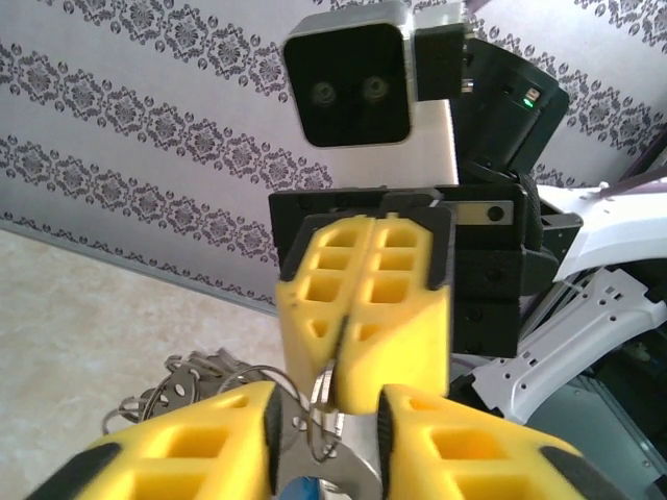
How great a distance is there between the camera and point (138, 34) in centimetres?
54.8

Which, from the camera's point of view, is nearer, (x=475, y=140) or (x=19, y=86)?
(x=475, y=140)

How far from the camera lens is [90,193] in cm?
65.6

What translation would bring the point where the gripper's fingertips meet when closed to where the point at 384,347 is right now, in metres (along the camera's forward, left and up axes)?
(0.006, -0.013, 0.011)

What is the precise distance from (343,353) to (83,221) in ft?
2.340

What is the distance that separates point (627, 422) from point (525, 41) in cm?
76.1

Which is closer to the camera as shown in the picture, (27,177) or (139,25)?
(139,25)

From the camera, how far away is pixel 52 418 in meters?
0.399

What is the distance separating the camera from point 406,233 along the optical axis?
133 millimetres

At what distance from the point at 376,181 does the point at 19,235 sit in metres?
0.629

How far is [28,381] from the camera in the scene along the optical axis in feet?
1.378

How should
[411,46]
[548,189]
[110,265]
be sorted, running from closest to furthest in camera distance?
[411,46] → [548,189] → [110,265]

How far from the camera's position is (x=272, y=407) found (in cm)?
8.2

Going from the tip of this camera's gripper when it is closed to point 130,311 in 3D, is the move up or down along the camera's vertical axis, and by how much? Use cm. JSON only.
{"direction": "down", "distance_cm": 4.5}

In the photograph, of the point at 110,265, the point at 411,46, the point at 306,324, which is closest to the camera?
the point at 306,324

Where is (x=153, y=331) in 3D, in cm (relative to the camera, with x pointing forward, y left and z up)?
(54.1, 22.9, -10.4)

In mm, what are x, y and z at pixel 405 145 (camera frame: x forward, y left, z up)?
(158, -31, 42)

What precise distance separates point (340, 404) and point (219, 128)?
582 mm

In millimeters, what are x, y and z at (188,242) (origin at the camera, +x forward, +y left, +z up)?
(701, 237, 19)

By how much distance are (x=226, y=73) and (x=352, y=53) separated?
50.3cm

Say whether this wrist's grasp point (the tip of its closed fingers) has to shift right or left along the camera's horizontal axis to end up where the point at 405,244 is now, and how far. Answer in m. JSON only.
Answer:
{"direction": "right", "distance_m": 0.025}

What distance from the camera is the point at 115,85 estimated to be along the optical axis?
0.579m

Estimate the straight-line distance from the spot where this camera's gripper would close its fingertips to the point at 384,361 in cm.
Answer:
1.7

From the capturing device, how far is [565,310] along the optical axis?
0.430m

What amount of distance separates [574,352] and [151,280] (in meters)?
0.564

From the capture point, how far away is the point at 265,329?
63.2cm

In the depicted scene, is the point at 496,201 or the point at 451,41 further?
the point at 496,201
